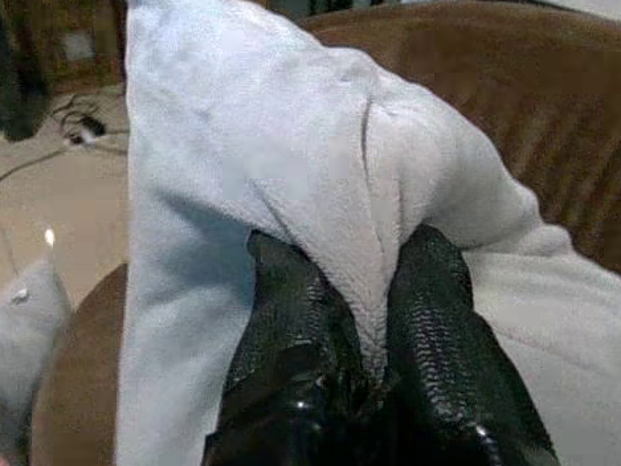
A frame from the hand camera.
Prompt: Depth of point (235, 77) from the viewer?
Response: Roughly 11.0 centimetres.

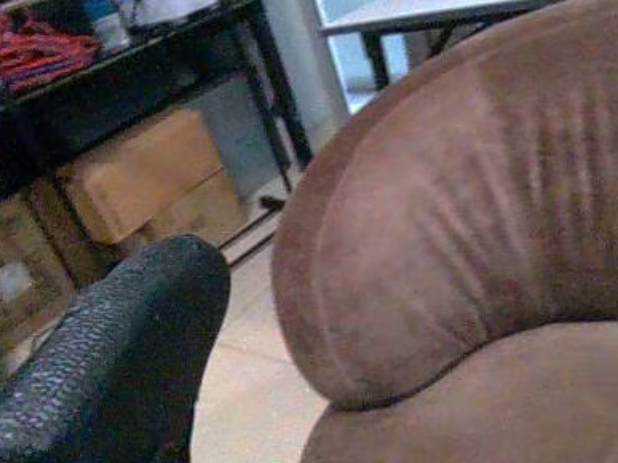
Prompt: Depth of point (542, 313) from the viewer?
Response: Roughly 79.3 centimetres.

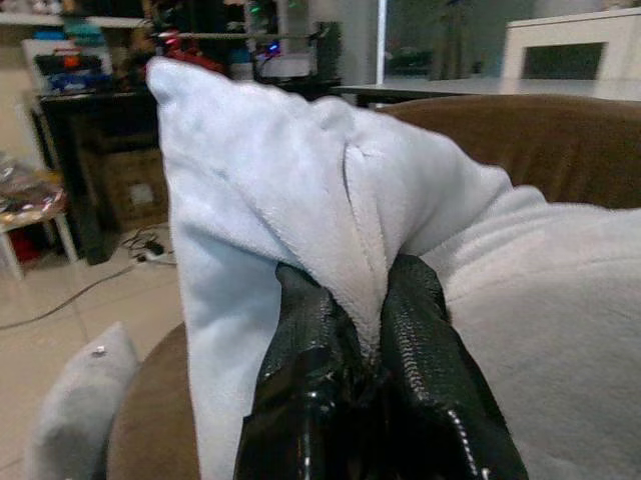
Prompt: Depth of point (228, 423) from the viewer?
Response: Roughly 10.5 centimetres.

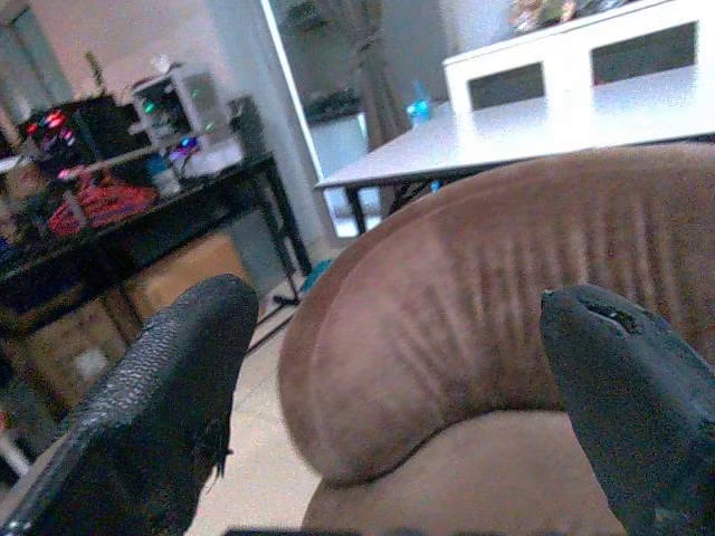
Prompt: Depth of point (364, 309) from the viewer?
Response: Roughly 68.2 centimetres.

